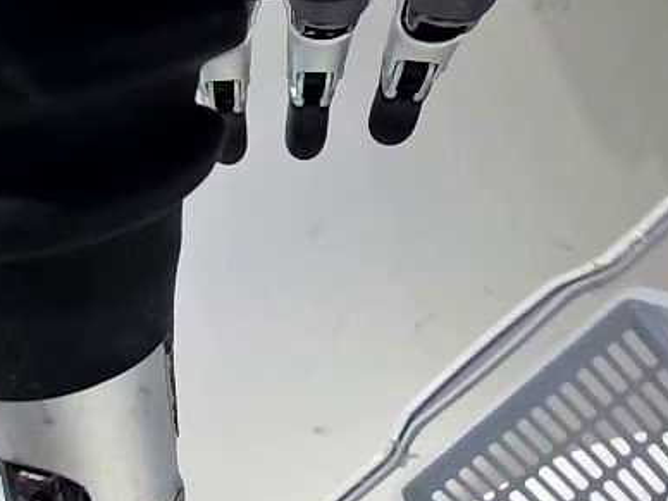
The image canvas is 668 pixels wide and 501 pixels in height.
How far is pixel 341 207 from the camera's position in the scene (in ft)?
2.336

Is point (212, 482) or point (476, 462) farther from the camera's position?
point (212, 482)

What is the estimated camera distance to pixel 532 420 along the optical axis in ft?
1.484

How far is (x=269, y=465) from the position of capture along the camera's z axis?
672mm

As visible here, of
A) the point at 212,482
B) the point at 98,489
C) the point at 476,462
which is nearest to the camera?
the point at 98,489

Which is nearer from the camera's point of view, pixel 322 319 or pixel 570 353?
pixel 570 353

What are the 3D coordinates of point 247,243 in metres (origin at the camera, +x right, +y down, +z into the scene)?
(-0.116, -0.010, 0.685)

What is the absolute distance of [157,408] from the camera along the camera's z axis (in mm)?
79

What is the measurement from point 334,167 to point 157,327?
0.650m

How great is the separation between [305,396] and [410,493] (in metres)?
0.274

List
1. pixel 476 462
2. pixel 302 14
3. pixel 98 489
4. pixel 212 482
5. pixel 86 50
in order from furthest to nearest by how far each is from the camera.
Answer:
pixel 212 482, pixel 476 462, pixel 302 14, pixel 98 489, pixel 86 50

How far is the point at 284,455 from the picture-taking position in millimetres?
677

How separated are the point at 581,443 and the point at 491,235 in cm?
33.5

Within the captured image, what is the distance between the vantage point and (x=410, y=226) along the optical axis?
727mm

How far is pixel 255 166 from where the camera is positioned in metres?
0.692

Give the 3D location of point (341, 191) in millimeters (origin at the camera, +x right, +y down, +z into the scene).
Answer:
(8, -79, 713)

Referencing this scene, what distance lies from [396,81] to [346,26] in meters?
0.023

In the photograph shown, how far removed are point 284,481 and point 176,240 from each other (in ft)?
2.207

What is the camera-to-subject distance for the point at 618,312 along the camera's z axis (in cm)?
45.6

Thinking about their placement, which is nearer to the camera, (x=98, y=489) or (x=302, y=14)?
(x=98, y=489)

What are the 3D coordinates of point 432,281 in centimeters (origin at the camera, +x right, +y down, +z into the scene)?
(12.8, 4.1, 72.9)

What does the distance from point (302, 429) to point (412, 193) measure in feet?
1.136

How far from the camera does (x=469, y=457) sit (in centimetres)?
44.5
